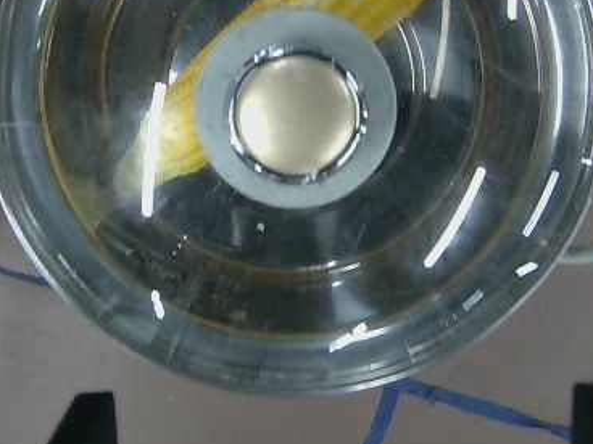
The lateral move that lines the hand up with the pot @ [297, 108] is 0.8 centimetres to the left.
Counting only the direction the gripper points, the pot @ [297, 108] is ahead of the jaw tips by 7.7 centimetres.
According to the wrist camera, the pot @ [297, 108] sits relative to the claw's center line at 5.7 centimetres up.
